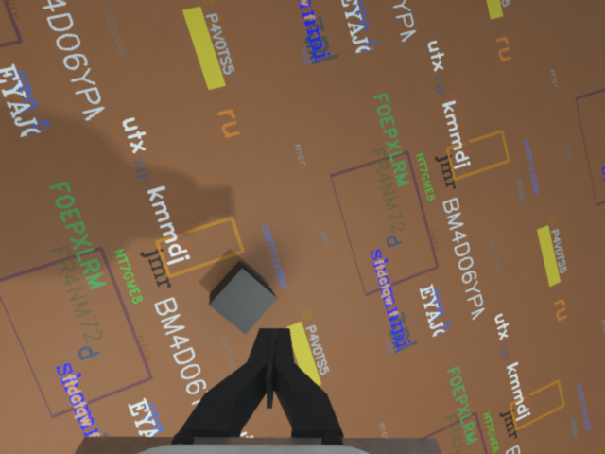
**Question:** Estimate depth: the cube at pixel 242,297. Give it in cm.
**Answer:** 23.7 centimetres.

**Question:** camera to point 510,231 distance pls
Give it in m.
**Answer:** 0.314 metres.

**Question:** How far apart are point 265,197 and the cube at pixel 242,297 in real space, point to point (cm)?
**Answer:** 7.2 centimetres.

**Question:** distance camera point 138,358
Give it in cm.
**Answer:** 25.4 centimetres.

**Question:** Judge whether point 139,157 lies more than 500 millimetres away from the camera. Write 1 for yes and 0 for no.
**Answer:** 0

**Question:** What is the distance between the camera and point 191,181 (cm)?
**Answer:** 25.4 centimetres.

